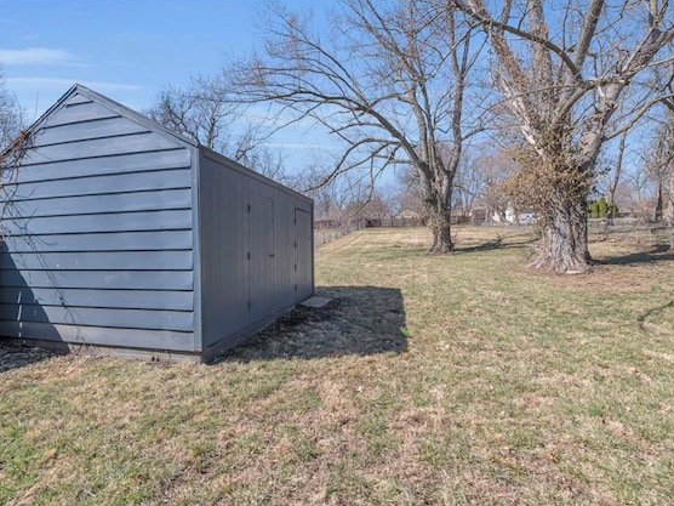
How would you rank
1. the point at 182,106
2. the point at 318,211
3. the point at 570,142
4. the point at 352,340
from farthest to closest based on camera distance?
the point at 318,211, the point at 182,106, the point at 570,142, the point at 352,340

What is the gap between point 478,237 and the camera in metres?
24.0

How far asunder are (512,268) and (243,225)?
8439 millimetres

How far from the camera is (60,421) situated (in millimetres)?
2778

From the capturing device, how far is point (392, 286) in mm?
9172

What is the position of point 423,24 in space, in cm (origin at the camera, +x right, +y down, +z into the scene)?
(127, -336, 608)

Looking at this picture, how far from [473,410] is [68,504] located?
8.43ft

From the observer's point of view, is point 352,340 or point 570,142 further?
point 570,142

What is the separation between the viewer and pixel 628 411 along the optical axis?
305cm

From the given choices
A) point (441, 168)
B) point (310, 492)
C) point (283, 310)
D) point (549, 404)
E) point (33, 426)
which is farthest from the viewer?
point (441, 168)

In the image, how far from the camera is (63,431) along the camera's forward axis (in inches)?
104

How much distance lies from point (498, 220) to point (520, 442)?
3996cm

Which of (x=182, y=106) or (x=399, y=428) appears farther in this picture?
(x=182, y=106)

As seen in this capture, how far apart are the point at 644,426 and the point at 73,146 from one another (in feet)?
18.4

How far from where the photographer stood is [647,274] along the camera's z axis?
9.13 m

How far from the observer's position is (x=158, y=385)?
3.46 metres

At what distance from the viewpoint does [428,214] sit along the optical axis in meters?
16.2

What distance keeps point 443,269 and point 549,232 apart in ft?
9.12

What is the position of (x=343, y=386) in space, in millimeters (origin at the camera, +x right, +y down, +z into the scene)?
(55, 1146, 3530)

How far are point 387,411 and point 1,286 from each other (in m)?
4.64

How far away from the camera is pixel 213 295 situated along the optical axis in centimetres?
413

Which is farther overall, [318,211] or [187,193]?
[318,211]

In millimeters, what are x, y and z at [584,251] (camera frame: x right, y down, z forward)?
(5763, -29, 9791)
